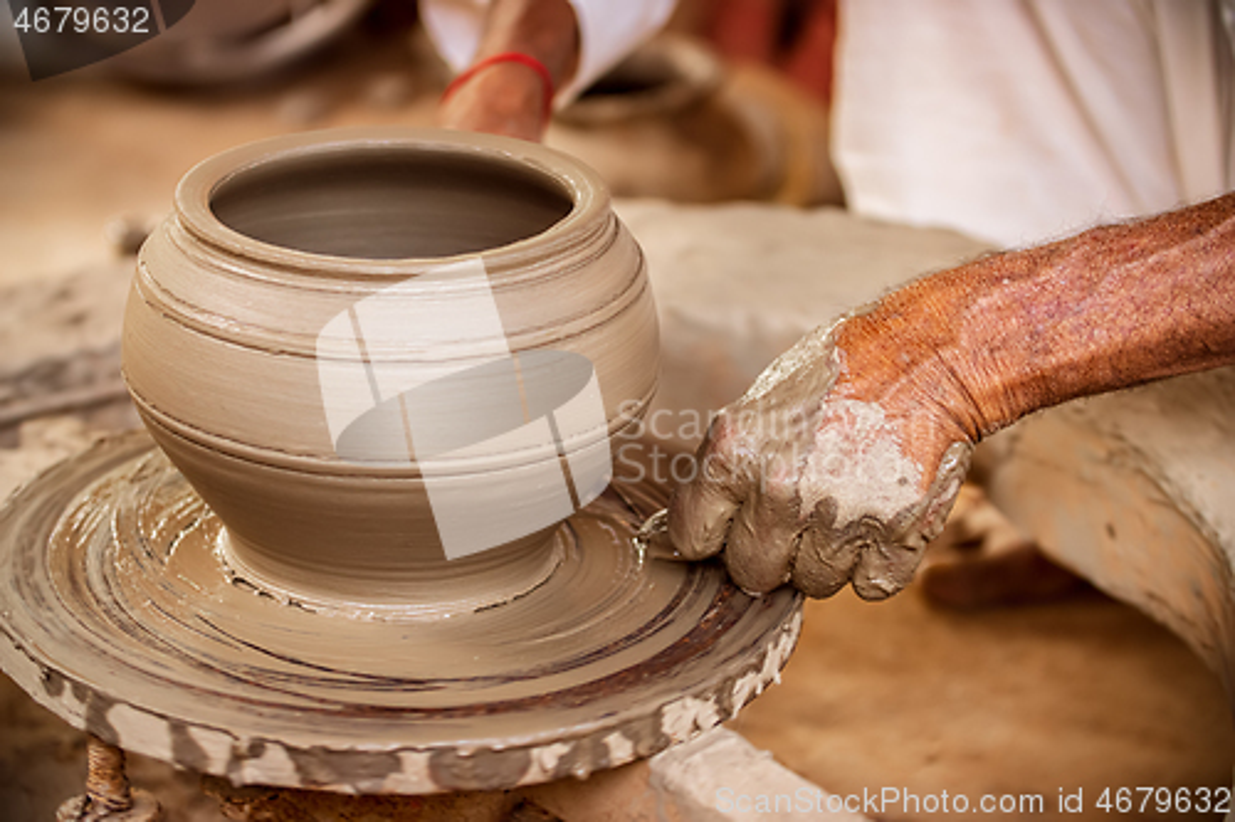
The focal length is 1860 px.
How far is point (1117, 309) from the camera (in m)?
0.804
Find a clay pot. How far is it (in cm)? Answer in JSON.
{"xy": [391, 356], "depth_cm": 70.8}
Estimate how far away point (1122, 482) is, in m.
0.988
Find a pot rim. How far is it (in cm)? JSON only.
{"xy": [386, 137], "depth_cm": 82.6}
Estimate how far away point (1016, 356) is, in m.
0.802
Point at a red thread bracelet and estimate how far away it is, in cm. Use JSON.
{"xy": [510, 58], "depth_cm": 106.8}
